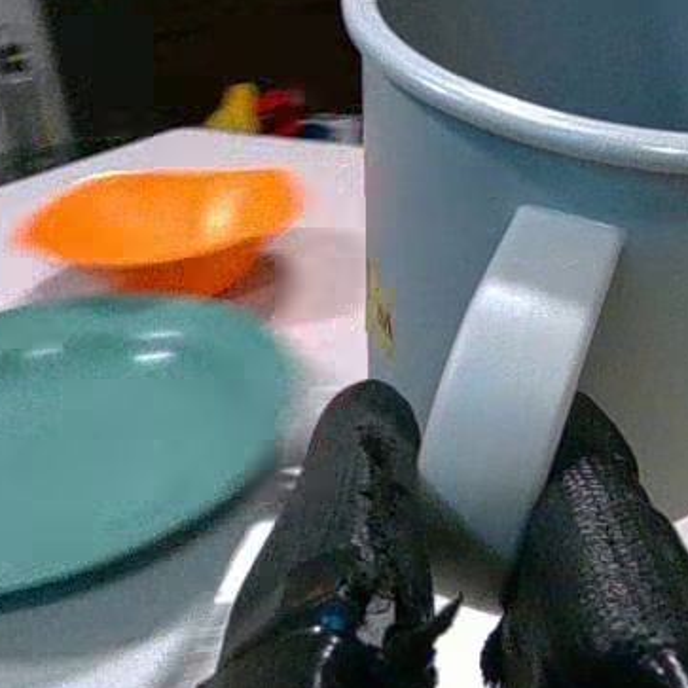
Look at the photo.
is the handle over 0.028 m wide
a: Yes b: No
b: No
